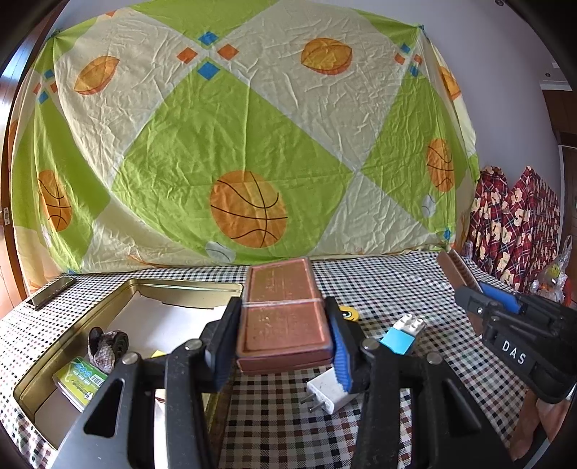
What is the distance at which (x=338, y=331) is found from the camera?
8.7 centimetres

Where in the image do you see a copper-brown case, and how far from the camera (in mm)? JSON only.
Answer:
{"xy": [284, 318], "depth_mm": 102}

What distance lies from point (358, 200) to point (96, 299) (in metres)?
0.60

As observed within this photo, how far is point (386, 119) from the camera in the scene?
0.43 m

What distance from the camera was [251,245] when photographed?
46.0cm

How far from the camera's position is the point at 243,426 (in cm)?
13.9

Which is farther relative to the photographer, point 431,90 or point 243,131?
point 431,90

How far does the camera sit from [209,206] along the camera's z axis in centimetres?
41.5

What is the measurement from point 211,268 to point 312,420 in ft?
1.28

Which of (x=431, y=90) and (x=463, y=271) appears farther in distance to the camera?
(x=431, y=90)

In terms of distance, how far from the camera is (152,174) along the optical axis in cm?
37.1

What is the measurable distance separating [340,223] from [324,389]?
0.38 meters

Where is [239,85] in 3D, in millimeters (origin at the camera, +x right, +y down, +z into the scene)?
(-86, -327, 356)

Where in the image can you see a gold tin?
(72, 342)

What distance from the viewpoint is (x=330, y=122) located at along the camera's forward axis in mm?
414

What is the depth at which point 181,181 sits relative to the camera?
1.281 ft

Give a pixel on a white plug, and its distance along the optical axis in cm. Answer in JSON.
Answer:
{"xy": [330, 391], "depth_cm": 15.8}

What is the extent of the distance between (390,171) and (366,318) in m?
0.36

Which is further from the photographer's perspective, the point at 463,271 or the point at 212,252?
the point at 212,252

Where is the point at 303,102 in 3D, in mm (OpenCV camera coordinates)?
(46, -302, 392)
